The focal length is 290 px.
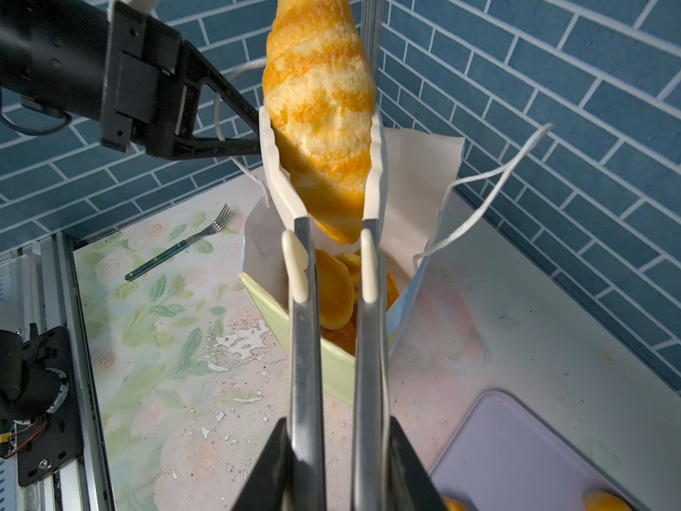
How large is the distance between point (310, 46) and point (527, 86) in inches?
17.08

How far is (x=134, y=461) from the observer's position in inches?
14.49

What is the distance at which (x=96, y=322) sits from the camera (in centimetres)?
47.0

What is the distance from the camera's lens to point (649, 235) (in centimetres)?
38.5

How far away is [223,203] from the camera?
605 millimetres

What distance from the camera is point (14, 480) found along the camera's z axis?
1.144ft

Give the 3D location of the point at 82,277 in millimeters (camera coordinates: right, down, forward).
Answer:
(-475, 39, 514)

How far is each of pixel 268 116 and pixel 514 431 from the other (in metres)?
0.461

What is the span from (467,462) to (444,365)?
0.116 m

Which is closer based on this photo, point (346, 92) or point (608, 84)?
point (346, 92)

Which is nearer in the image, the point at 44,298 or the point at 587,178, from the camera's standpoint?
the point at 587,178

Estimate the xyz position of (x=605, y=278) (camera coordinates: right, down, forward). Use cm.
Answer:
(40.4, 3.3, 45.0)

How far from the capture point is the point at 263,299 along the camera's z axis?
21.6 cm

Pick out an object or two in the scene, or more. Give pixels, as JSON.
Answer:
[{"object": "loose handle", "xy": [508, 173]}]

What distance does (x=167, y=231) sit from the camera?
0.567 metres

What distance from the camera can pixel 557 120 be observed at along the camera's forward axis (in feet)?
1.404

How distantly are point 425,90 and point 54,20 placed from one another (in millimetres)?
594

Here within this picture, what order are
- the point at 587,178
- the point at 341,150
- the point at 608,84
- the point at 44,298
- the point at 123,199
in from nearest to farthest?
the point at 341,150 < the point at 608,84 < the point at 587,178 < the point at 44,298 < the point at 123,199
